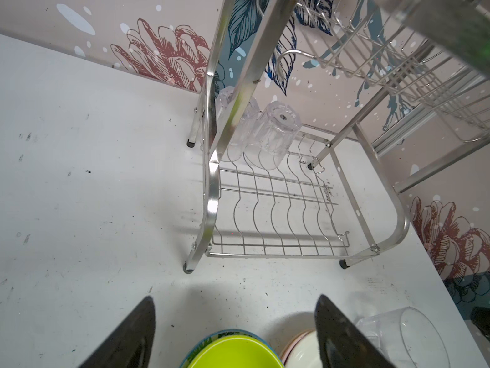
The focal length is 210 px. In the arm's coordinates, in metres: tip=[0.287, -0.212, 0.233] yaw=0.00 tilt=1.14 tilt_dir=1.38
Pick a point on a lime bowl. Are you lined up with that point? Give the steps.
Lime bowl: at (234, 359)
Going straight down, the gripper lands at: (162, 335)
Offset right in the picture ≈ 0.062 m
Offset up in the picture ≈ -0.022 m
Picture right, in the arm's axes = (cos(yaw), sin(yaw)) = (cos(0.00), sin(0.00)) = (1.000, 0.000)
Picture up, in the arm's axes = (-sin(yaw), cos(yaw)) = (0.000, 1.000)
Move = offset right × picture right + offset up × picture up = 0.062 × (1.000, 0.000) + (-0.022) × (0.000, 1.000) = (0.062, -0.022) m
Goal = tip + move = (0.287, -0.212) + (0.062, -0.022) = (0.349, -0.234) m
Length of the move = √(0.062² + (-0.022)²) = 0.066 m
Lined up (within 0.02 m)? 0.066 ≥ 0.02, so no
